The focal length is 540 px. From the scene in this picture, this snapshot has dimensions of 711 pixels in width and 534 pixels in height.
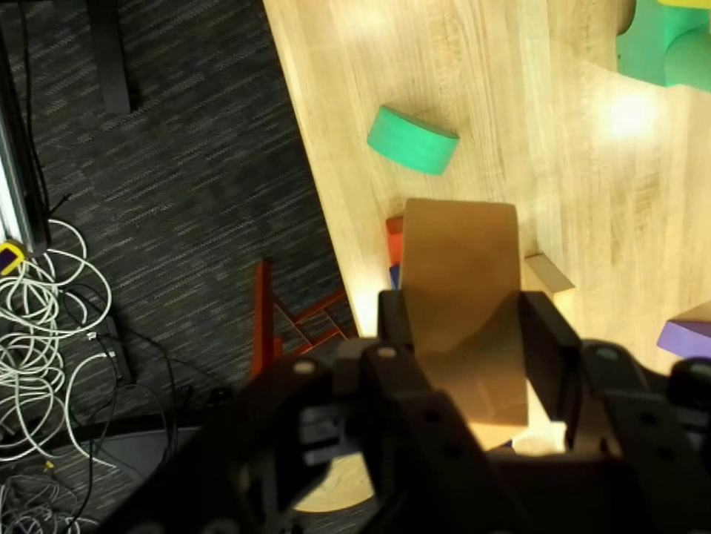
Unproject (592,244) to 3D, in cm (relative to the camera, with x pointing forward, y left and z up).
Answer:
(58.0, -25.6, 2.4)

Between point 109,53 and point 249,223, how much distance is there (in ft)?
1.76

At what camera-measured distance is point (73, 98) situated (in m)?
1.35

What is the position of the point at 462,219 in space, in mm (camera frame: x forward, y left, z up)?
(177, -35, 15)

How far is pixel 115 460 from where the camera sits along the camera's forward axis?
62.87 inches

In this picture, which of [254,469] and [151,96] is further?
[151,96]

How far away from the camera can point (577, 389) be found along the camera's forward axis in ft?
0.41

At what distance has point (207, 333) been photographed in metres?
1.70

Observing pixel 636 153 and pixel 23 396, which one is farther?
pixel 23 396

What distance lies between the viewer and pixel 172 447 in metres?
1.62

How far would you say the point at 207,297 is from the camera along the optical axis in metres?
1.64

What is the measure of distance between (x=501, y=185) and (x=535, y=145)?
0.161 feet

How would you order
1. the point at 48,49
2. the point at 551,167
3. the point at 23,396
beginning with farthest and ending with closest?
1. the point at 23,396
2. the point at 48,49
3. the point at 551,167

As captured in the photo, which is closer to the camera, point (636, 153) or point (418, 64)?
point (418, 64)

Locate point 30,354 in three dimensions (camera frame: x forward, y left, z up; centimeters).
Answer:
(162.8, 95.8, -25.9)

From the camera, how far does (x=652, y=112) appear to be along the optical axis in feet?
1.71

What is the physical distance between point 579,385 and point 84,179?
154.9 centimetres

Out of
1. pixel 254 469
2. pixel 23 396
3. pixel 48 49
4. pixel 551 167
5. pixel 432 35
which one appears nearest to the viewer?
pixel 254 469

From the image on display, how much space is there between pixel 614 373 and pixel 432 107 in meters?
0.42

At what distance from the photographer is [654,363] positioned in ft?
2.19

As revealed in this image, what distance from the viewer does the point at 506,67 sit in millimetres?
489

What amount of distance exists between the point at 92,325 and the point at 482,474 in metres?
1.68

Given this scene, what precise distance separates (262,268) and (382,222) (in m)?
1.05
